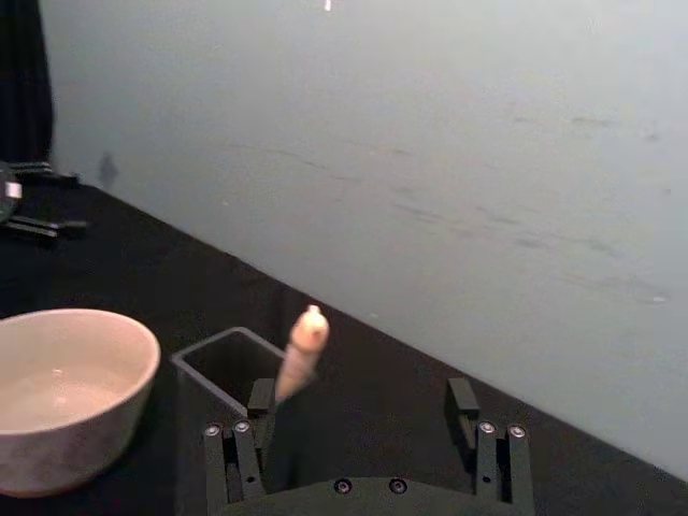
Between the surface at column 344, row 297 and the surface at column 369, row 91, the one closer to the camera is the surface at column 369, row 91.
Seen from the camera, the surface at column 339, row 238 lies at a depth of 54.7 cm.
In the depth comparison of the surface at column 584, row 368 and the surface at column 69, row 157, the closer one is the surface at column 584, row 368.
The range from the camera to the surface at column 396, row 495 is 9.7 cm.
The surface at column 373, row 381 appears at a camera distance of 43.6 cm.
The distance of the surface at column 339, row 238 from the surface at column 373, row 381 is about 19.2 cm.
